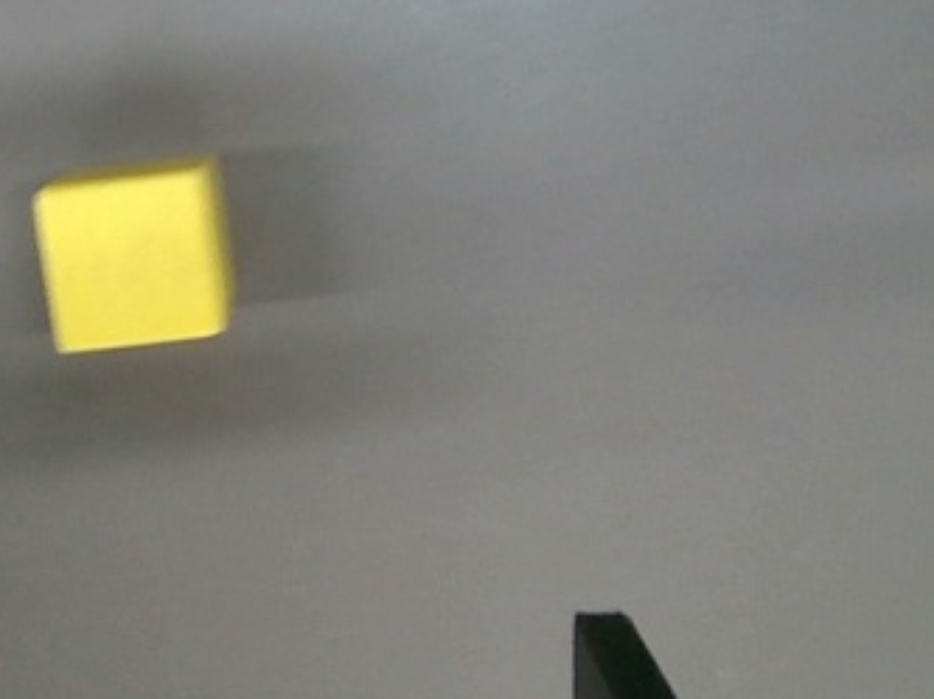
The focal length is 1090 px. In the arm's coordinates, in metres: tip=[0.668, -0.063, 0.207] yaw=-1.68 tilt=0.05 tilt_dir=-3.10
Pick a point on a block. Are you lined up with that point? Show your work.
Block: pixel (138, 262)
Where the gripper would land: (285, 314)
Error right in the image ~ -0.041 m
Error up in the image ~ 0.028 m
Image right, in the arm's axes = (cos(yaw), sin(yaw)) = (cos(-1.68), sin(-1.68)) = (-0.109, -0.994)
Image up, in the arm's axes = (-sin(yaw), cos(yaw)) = (0.994, -0.109)
Move = error right * image right + error up * image up = -0.041 * (-0.109, -0.994) + 0.028 * (0.994, -0.109) = (0.032, 0.038) m
Goal = tip + move = (0.668, -0.063) + (0.032, 0.038) = (0.700, -0.025) m
Distance to move = sqrt(0.032**2 + 0.038**2) = 0.050 m
Lined up (within 0.02 m)? 0.050 >= 0.02, so no
